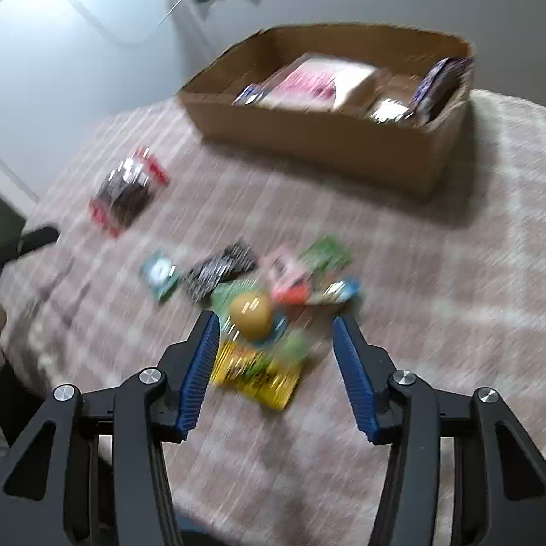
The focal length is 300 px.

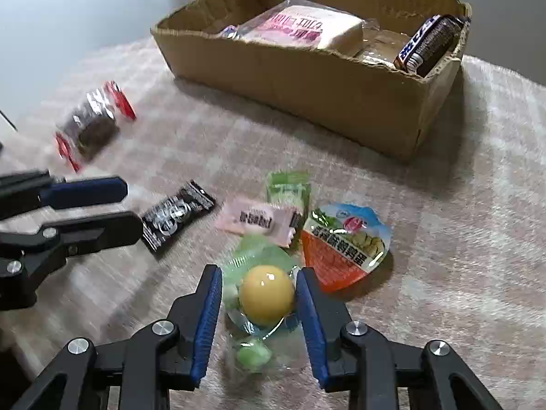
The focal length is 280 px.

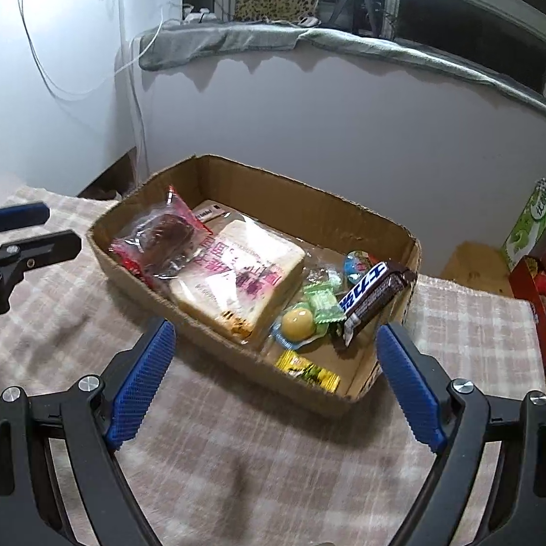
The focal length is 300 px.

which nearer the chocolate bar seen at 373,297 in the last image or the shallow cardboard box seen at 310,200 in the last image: The chocolate bar
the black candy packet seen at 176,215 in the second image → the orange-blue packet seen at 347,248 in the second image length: 98 millimetres
